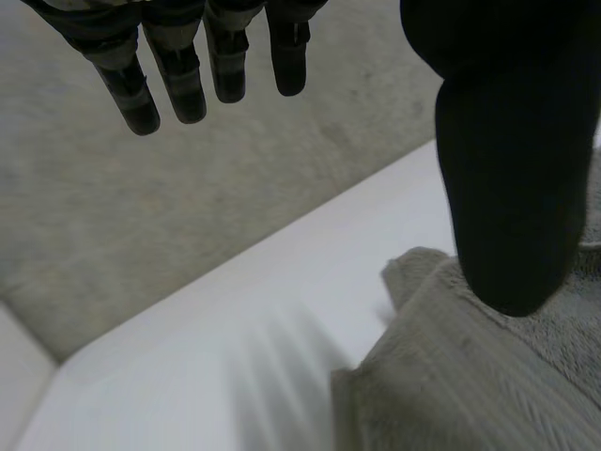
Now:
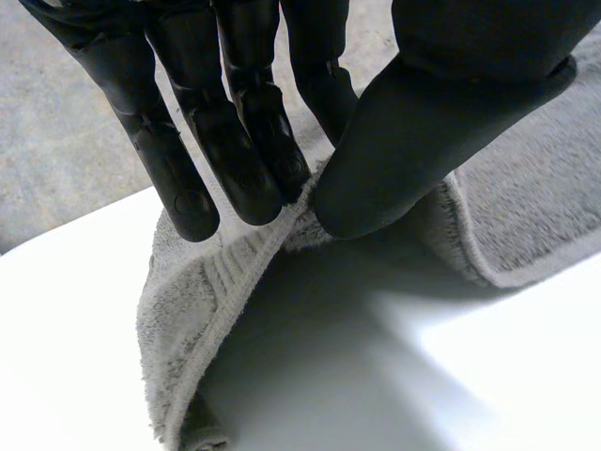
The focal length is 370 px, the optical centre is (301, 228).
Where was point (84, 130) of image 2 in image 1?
[130, 233]
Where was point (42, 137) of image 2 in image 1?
[91, 246]
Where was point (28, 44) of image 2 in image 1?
[76, 161]
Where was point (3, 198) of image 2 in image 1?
[57, 310]
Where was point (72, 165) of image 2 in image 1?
[121, 269]
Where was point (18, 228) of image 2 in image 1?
[72, 337]
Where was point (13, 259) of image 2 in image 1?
[74, 379]
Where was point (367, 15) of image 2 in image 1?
[393, 83]
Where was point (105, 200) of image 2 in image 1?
[154, 298]
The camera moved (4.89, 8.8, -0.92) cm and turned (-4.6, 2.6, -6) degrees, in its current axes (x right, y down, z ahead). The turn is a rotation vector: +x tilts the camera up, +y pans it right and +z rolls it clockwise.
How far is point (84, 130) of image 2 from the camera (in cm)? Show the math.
Same point in image 1: (130, 233)
Lens distortion: small
Without the rotation = (130, 233) rotated by (4.6, -2.6, 6) degrees = (110, 184)
Disparity in y = 184 - 130 = 54 px
Pixels from centre = 184 - 228 = -44 px
Depth = (focal length * move down - pixels from centre * move ahead) / disparity = (370 * 8.8 - (-44) * (-0.92)) / 54 = (3256 - 40.48) / 54 = 3215.52 / 54 = 59.5 cm
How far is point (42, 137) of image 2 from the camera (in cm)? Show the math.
Same point in image 1: (91, 246)
Lens distortion: small
Without the rotation = (91, 246) rotated by (4.6, -2.6, 6) degrees = (69, 193)
Disparity in y = 193 - 137 = 56 px
Pixels from centre = 193 - 228 = -35 px
Depth = (focal length * move down - pixels from centre * move ahead) / disparity = (370 * 8.8 - (-35) * (-0.92)) / 56 = (3256 - 32.2) / 56 = 3223.8 / 56 = 57.6 cm
